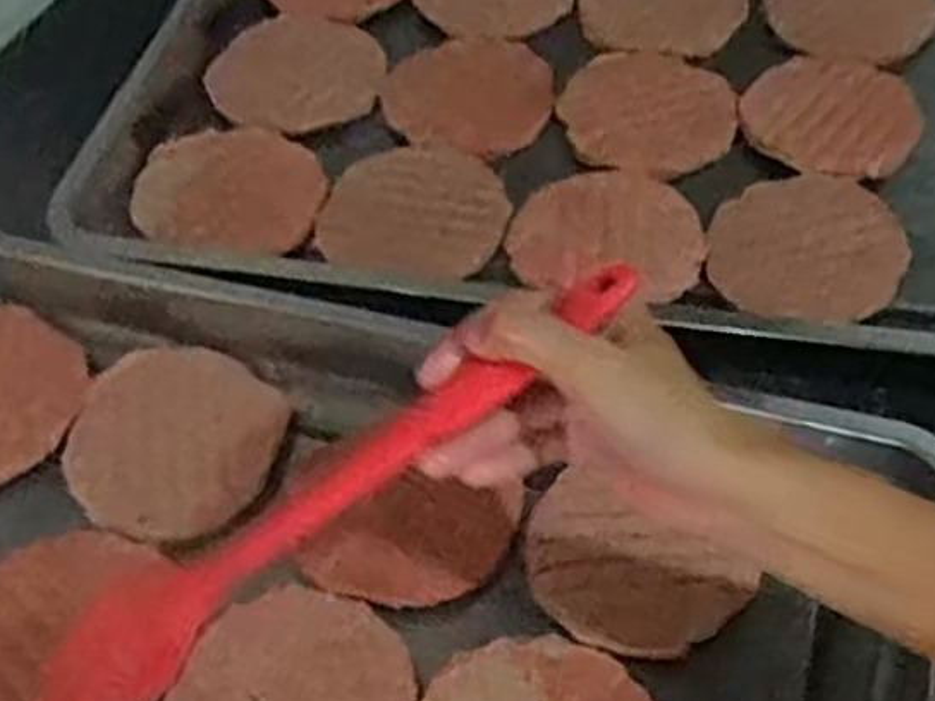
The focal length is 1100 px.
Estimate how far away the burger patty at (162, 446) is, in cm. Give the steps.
Endpoints: (219, 352), (128, 538)
Real span ≈ 10.8 cm
Span in pixels = √((219 - 128)² + (538 - 352)²) = 207 px
Distance = focal length · real span / span in pixels = 1100 · 10.8 / 207 = 57.4 cm
